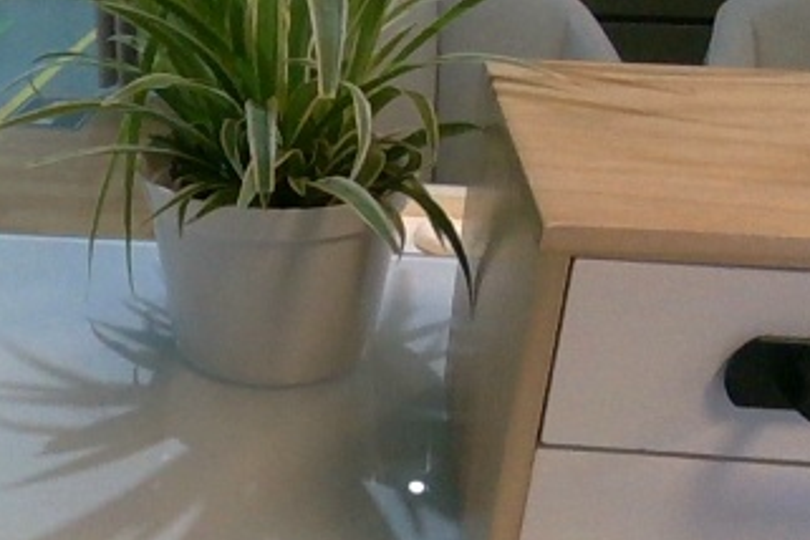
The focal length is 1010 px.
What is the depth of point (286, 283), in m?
0.602
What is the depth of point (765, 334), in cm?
35.5
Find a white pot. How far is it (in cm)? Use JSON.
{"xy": [266, 288], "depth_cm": 60.4}
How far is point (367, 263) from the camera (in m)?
0.617
